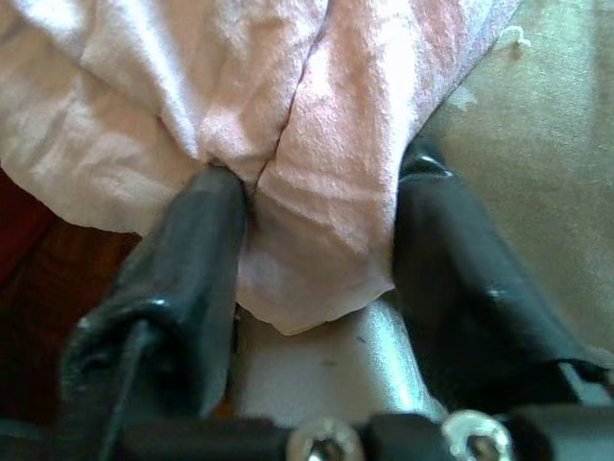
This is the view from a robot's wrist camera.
What's the length of the vector from point (413, 227) to point (407, 83) (centimeters)? No need to be exact. 3
which is deeper point (111, 76) or point (413, 227) point (111, 76)
i need the depth for point (415, 111)
Answer in centimeters. No need to be exact. 7
What depth would a depth sensor at the camera report for point (323, 247) (centimeters)? No need to be exact. 8
distance from camera to point (304, 226) (centimeters)? No need to be exact. 8
is point (127, 92) behind point (407, 83) depth-wise
Write 1 for yes and 0 for no. 1
